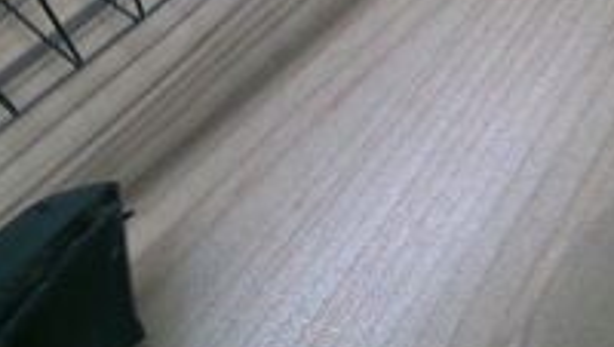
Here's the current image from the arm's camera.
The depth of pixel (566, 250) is 3.9 in.
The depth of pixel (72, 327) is 2.9 in.
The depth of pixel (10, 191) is 4.5 in.
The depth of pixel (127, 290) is 3.4 in.
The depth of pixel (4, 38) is 5.0 in.
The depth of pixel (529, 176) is 4.2 in.
